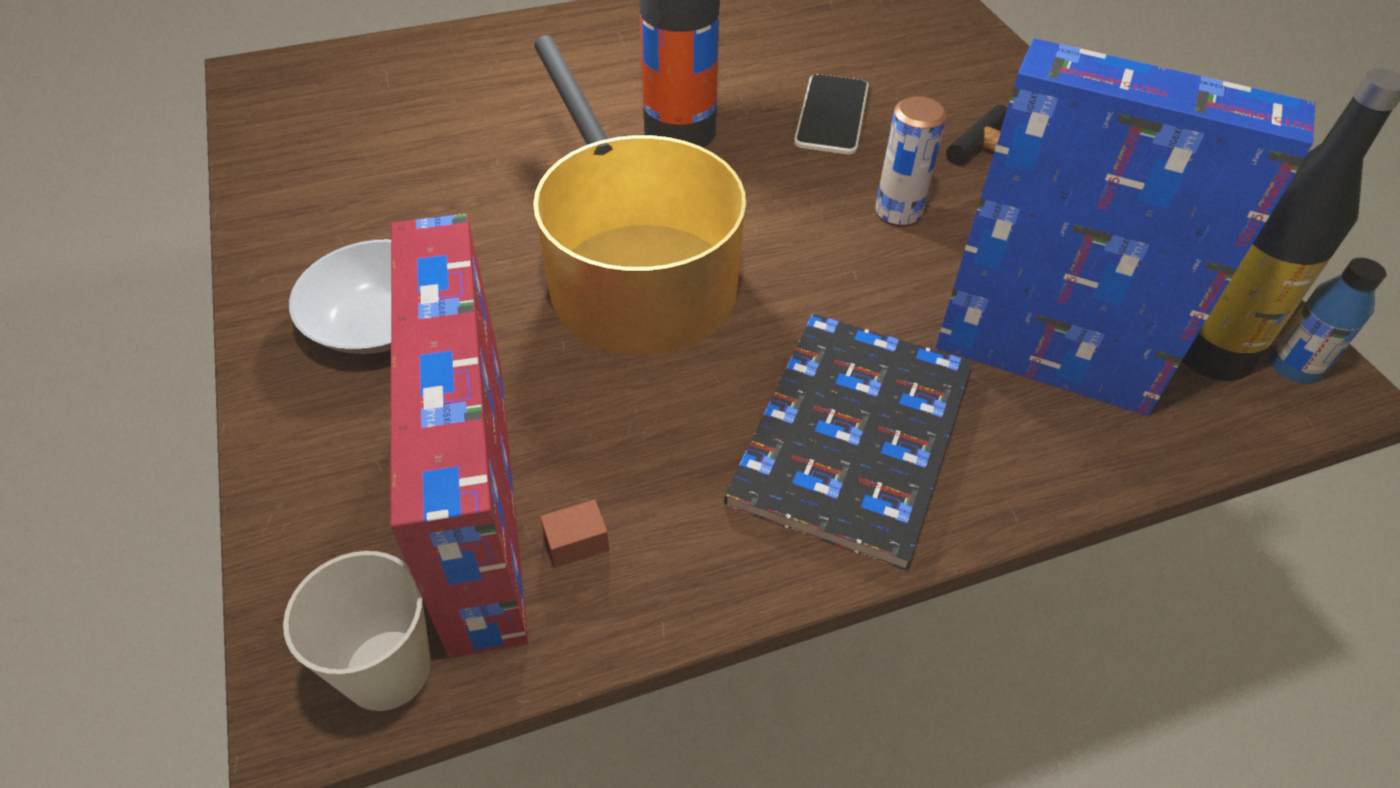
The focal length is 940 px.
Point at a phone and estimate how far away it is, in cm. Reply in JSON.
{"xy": [832, 114], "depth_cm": 117.4}
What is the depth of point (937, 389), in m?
0.877
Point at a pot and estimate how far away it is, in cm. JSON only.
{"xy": [637, 227], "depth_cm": 103.7}
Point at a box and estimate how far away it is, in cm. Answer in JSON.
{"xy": [1116, 219], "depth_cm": 75.2}
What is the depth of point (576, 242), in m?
1.012
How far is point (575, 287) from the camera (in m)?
0.875
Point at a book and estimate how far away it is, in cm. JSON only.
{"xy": [852, 440], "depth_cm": 83.8}
